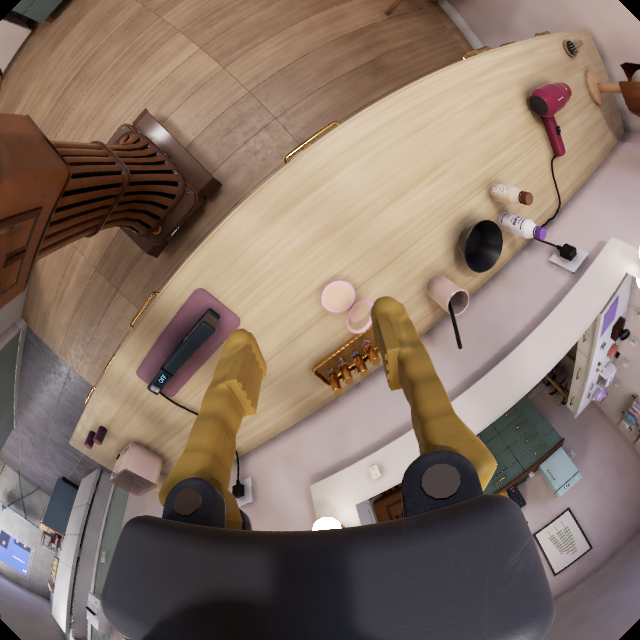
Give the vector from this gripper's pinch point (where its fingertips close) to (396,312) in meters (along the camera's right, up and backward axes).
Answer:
(0.037, 0.013, 0.020)

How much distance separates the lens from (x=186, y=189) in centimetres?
85.1

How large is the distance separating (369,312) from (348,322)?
0.055 meters

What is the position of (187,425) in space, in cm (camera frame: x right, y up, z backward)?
(-38.4, -30.6, -65.7)

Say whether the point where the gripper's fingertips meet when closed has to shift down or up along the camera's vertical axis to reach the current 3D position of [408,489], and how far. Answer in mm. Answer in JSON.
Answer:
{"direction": "down", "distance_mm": 27}

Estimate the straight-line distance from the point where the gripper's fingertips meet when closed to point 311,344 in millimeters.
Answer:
452

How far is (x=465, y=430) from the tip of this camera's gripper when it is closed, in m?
0.090

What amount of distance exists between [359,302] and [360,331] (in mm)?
65

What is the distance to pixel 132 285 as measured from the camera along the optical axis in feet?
3.828

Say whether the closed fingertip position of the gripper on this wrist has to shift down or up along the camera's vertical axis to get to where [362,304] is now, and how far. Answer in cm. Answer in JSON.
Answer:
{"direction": "up", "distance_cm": 4.1}

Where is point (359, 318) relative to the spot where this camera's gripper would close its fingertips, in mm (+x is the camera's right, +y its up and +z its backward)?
(79, 13, -373)

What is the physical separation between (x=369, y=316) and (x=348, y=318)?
0.058 meters

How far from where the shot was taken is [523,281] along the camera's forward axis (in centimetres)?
50.2

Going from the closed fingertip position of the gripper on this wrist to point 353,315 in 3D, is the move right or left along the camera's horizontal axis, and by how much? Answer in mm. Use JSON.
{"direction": "right", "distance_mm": 69}

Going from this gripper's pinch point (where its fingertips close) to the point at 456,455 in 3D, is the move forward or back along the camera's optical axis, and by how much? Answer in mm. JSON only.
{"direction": "back", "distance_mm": 85}

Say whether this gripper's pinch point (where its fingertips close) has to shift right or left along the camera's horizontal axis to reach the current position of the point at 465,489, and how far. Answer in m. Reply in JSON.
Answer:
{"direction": "right", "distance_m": 0.033}

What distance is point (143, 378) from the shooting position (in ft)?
1.808

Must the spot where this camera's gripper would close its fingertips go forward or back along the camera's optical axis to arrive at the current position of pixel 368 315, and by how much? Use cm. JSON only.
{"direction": "forward", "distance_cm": 35.7}

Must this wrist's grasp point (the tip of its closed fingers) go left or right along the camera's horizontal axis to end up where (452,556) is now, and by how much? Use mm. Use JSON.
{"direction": "right", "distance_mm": 22}

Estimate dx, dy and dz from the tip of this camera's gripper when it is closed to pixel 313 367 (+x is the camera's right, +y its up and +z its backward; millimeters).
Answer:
(-13, -100, -470)
